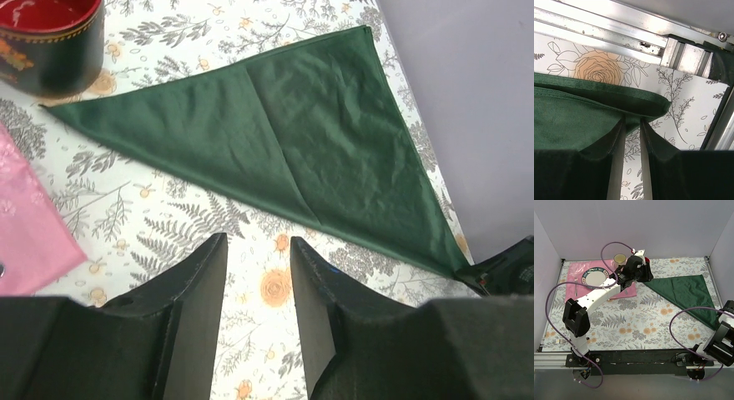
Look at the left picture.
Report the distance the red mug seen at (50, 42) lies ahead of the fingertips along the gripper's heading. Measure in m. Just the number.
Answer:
0.155
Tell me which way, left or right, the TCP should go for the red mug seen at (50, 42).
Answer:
left
